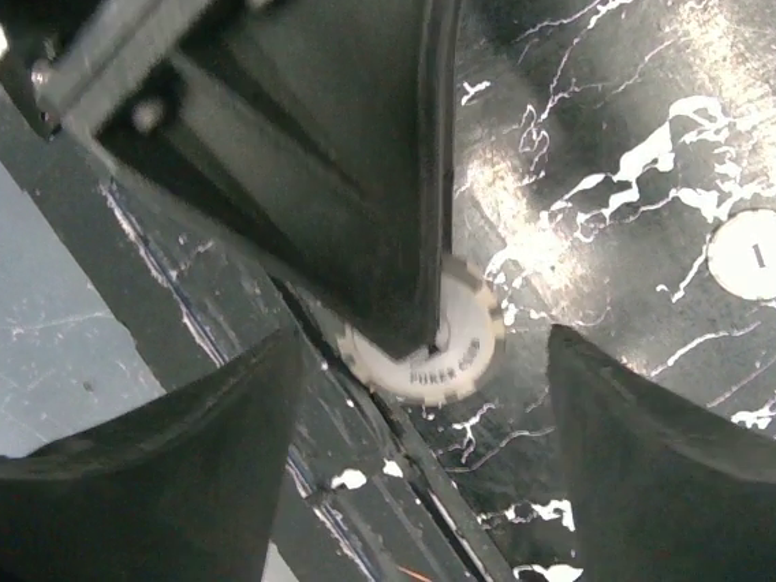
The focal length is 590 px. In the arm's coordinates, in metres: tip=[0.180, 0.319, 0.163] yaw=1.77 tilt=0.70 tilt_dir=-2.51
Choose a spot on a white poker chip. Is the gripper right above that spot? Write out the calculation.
White poker chip: pixel (444, 370)
Spot straight below the gripper: (423, 335)
Gap right in the picture ≈ 0.007 m
Gap up in the picture ≈ -0.006 m
Picture right, in the arm's axes = (cos(yaw), sin(yaw)) = (cos(1.77), sin(1.77)) = (-0.198, 0.980)
Picture up, in the arm's axes = (-sin(yaw), cos(yaw)) = (-0.980, -0.198)
Move = gap right * picture right + gap up * picture up = 0.007 * (-0.198, 0.980) + (-0.006) * (-0.980, -0.198) = (0.004, 0.008) m
New position = tip + move = (0.180, 0.319) + (0.004, 0.008) = (0.184, 0.327) m
Distance to move = sqrt(0.004^2 + 0.008^2) = 0.009 m
Lined up (within 0.02 m)? 0.009 < 0.02, so yes
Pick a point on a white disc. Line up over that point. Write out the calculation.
White disc: pixel (757, 247)
Spot straight below the gripper: (423, 335)
Gap right in the picture ≈ 0.101 m
Gap up in the picture ≈ -0.002 m
Picture right, in the arm's axes = (cos(yaw), sin(yaw)) = (cos(1.77), sin(1.77)) = (-0.198, 0.980)
Picture up, in the arm's axes = (-sin(yaw), cos(yaw)) = (-0.980, -0.198)
Move = gap right * picture right + gap up * picture up = 0.101 * (-0.198, 0.980) + (-0.002) * (-0.980, -0.198) = (-0.018, 0.099) m
New position = tip + move = (0.180, 0.319) + (-0.018, 0.099) = (0.162, 0.418) m
Distance to move = sqrt((-0.018)^2 + 0.099^2) = 0.101 m
Lined up before moving (within 0.02 m)? 0.101 >= 0.02, so no
